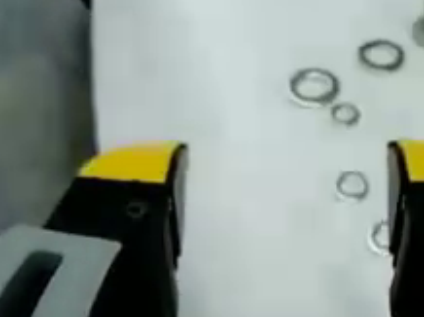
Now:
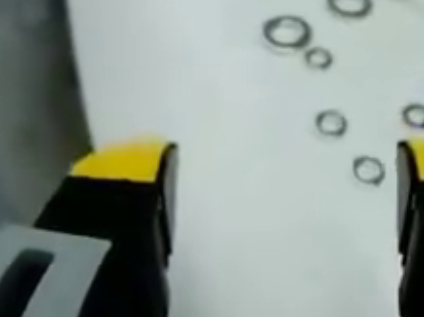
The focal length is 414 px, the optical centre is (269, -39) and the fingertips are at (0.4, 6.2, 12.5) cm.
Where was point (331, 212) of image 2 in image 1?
[346, 275]
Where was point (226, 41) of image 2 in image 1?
[253, 93]
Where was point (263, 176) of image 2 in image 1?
[279, 233]
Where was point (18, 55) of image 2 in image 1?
[41, 95]
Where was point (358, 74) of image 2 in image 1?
[387, 132]
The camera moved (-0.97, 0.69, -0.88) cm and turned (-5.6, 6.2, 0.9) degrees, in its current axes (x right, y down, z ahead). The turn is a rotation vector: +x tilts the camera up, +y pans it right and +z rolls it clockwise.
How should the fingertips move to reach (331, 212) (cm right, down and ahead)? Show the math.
Match in image 1: (346, 275)
Lens distortion: too large to triangulate
Estimated depth ≈ 17.0 cm
Right of the camera ≈ 3.0 cm
Down from the camera ≈ 12.0 cm
Offset = (right, down, depth) - fingertips = (3.0, 12.0, 17.0) - (0.4, 6.2, 12.5) = (2.6, 5.8, 4.5) cm
Is that point where the fingertips would close? no
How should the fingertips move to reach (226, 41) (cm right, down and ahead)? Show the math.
Match in image 1: (253, 93)
Lens distortion: small
Corrected for the turn = (253, 93) rotated by (5.6, -6.2, -0.9) degrees = (210, 51)
Disparity in x = 210 - 226 = -16 px
Pixels from centre = 210 - 269 = -59 px
Depth = (focal length * move right - pixels from centre * move ahead) / disparity = (414 * (-0.97) - (-59) * (-0.88)) / (-16) = (-401.58 - 51.92) / (-16) = -453.5 / (-16) = 28.3 cm
Right of the camera = (x - centre x) * depth / focal length = (226 - 269) * 28.3 / 414 = -2.9 cm
Down from the camera = (y - centre y) * depth / focal length = (41 - (-39)) * 28.3 / 414 = 5.5 cm
Offset = (right, down, depth) - fingertips = (-2.9, 5.5, 28.3) - (0.4, 6.2, 12.5) = (-3.3, -0.7, 15.8) cm
Is that point where the fingertips would close? no
